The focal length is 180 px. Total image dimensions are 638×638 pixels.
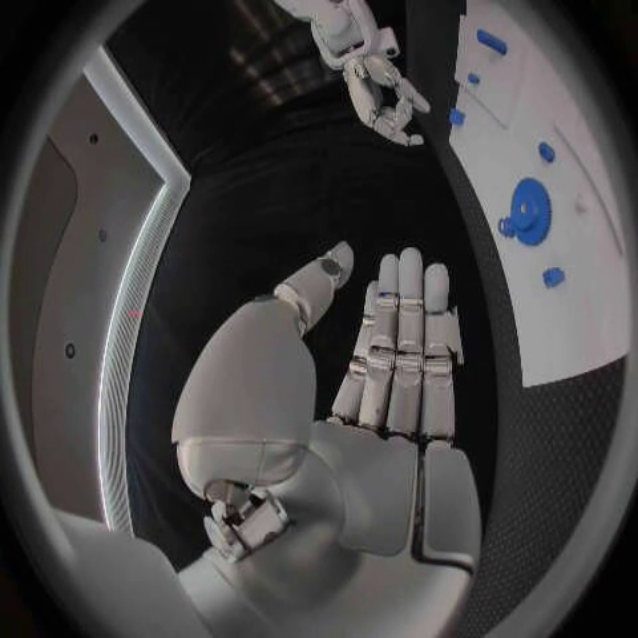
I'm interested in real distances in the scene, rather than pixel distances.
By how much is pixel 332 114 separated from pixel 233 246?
0.990 meters

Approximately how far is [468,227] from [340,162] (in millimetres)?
794

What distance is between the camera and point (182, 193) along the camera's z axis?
3.992 feet

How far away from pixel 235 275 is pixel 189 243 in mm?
576

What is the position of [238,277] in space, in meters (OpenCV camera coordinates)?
(-0.376, -0.152, 0.755)

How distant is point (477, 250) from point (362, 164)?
77.1 cm

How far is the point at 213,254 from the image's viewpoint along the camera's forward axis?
2.804ft

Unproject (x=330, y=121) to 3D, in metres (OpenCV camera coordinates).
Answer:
(0.051, -1.114, 0.991)

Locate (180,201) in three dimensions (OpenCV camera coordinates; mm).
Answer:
(-1291, -856, 1208)

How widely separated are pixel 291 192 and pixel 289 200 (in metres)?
0.049

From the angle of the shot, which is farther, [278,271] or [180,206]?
[180,206]

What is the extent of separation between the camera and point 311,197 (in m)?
0.794

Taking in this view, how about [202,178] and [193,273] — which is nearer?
[193,273]

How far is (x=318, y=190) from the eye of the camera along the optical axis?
0.798 meters

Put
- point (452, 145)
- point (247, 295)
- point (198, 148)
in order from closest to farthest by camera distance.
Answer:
point (452, 145) → point (247, 295) → point (198, 148)

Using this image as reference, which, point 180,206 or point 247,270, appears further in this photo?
point 180,206

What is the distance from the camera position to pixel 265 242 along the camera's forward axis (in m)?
0.778

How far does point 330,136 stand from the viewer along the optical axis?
0.934 m

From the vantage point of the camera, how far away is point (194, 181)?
1.294 metres

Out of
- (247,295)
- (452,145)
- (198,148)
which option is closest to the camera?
(452,145)

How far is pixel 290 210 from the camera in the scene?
2.631 ft

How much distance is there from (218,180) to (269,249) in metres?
0.929

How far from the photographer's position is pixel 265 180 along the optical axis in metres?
0.940
